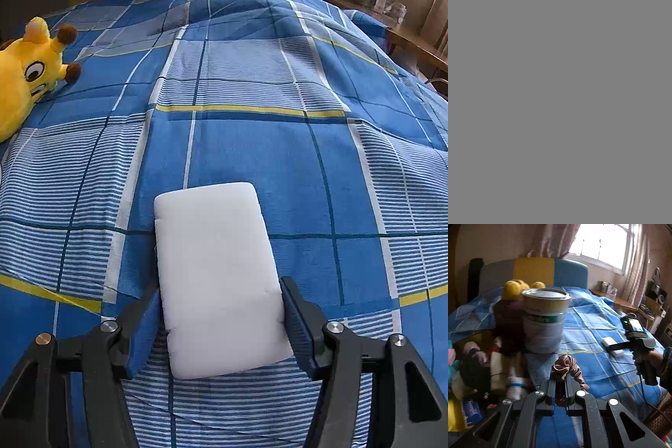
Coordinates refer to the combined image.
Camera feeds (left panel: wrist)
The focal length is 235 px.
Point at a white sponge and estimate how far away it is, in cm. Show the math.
Position in the image: (215, 269)
Opposite edges: (159, 289), (276, 270)
Apparent span = √((276 - 159)² + (289 - 270)²) = 119 px
True span ≈ 5.5 cm
Depth = focal length · true span / apparent span = 235 · 5.5 / 119 = 10.9 cm
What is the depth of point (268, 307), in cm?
9.9
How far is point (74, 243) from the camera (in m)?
0.127
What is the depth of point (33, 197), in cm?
14.1
